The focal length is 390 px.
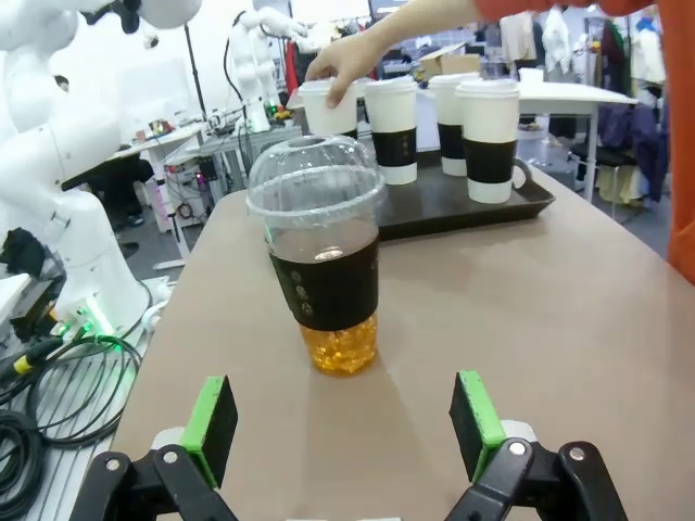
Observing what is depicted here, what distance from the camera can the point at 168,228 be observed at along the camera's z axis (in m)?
2.937

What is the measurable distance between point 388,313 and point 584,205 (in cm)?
37.1

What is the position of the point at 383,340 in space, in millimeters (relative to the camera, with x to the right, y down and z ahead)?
(31, 60, 336)

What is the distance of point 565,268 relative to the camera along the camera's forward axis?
1.259 feet

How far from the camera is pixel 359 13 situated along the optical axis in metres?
3.817

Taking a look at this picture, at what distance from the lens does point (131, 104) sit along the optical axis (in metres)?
1.966

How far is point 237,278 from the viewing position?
0.463 m

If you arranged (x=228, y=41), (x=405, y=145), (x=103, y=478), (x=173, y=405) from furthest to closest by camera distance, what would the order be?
(x=228, y=41)
(x=405, y=145)
(x=173, y=405)
(x=103, y=478)

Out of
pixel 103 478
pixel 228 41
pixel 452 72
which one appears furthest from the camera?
pixel 228 41

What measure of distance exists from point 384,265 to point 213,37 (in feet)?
7.933

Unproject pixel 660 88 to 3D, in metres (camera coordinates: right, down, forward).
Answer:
(3.001, -1.754, 2.601)

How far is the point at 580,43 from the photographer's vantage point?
13.156ft

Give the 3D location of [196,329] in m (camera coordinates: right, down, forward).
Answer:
(-0.158, 0.061, 0.384)

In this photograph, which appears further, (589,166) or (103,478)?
(589,166)

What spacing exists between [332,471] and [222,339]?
187mm

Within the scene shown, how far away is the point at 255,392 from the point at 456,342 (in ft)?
0.563

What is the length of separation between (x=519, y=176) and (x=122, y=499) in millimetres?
644

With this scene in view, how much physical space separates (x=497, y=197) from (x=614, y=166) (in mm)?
2303

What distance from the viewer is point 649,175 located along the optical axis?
2094 millimetres

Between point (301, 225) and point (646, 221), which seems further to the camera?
point (646, 221)

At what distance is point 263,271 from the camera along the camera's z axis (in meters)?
0.467

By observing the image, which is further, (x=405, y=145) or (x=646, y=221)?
(x=646, y=221)

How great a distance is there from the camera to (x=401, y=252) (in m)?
0.462
